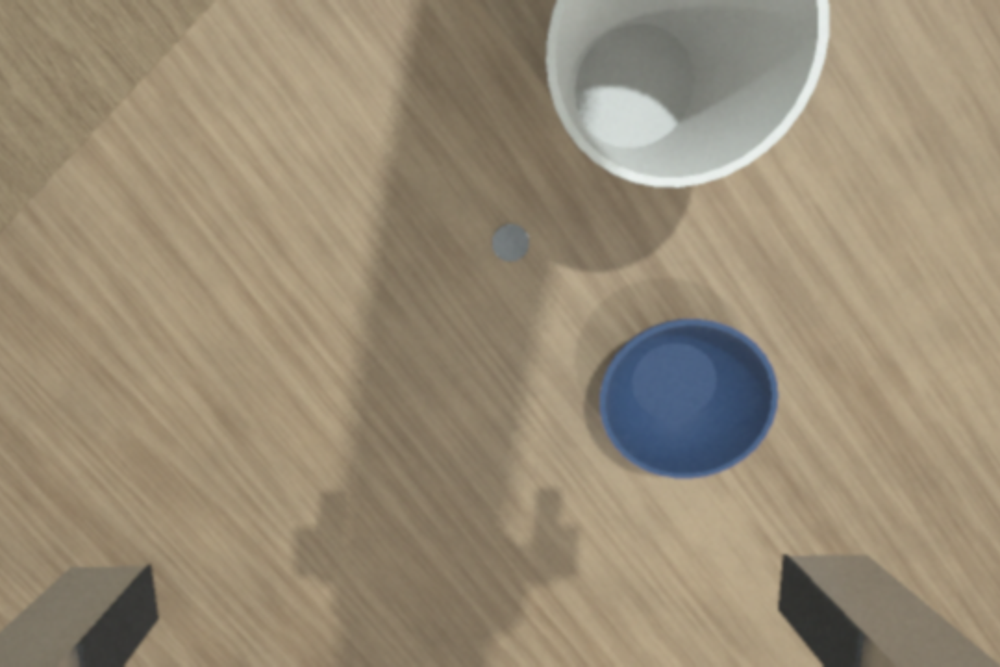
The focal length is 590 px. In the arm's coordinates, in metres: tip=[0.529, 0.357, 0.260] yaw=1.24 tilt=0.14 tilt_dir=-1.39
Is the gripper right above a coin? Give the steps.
Coin: pixel (510, 243)
Where the gripper would land: (511, 294)
Offset right in the image ≈ 0.000 m
Offset up in the image ≈ 0.028 m
Image right, in the arm's axes = (cos(yaw), sin(yaw)) = (cos(1.24), sin(1.24)) = (0.325, 0.946)
Image up, in the arm's axes = (-sin(yaw), cos(yaw)) = (-0.946, 0.325)
Move = offset right × image right + offset up × image up = 0.000 × (0.325, 0.946) + 0.028 × (-0.946, 0.325) = (-0.026, 0.009) m
Target = tip + move = (0.529, 0.357) + (-0.026, 0.009) = (0.503, 0.366) m
Length of the move = √((-0.026)² + 0.009²) = 0.028 m
Lined up (within 0.02 m)? 0.028 ≥ 0.02, so no
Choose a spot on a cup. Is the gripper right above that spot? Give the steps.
Cup: pixel (682, 80)
Where the gripper would land: (511, 294)
Offset right in the image ≈ 0.083 m
Offset up in the image ≈ 0.108 m
Image right, in the arm's axes = (cos(yaw), sin(yaw)) = (cos(1.24), sin(1.24)) = (0.325, 0.946)
Image up, in the arm's axes = (-sin(yaw), cos(yaw)) = (-0.946, 0.325)
Move = offset right × image right + offset up × image up = 0.083 × (0.325, 0.946) + 0.108 × (-0.946, 0.325) = (-0.075, 0.114) m
Target = tip + move = (0.529, 0.357) + (-0.075, 0.114) = (0.454, 0.471) m
Length of the move = √((-0.075)² + 0.114²) = 0.136 m
Lined up (within 0.02 m)? 0.136 ≥ 0.02, so no
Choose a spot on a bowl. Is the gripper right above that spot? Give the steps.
Bowl: pixel (687, 399)
Where the gripper would land: (511, 294)
Offset right in the image ≈ 0.099 m
Offset up in the image ≈ -0.059 m
Image right, in the arm's axes = (cos(yaw), sin(yaw)) = (cos(1.24), sin(1.24)) = (0.325, 0.946)
Image up, in the arm's axes = (-sin(yaw), cos(yaw)) = (-0.946, 0.325)
Move = offset right × image right + offset up × image up = 0.099 × (0.325, 0.946) + (-0.059) × (-0.946, 0.325) = (0.088, 0.074) m
Target = tip + move = (0.529, 0.357) + (0.088, 0.074) = (0.617, 0.431) m
Length of the move = √(0.088² + 0.074²) = 0.115 m
Lined up (within 0.02 m)? 0.115 ≥ 0.02, so no
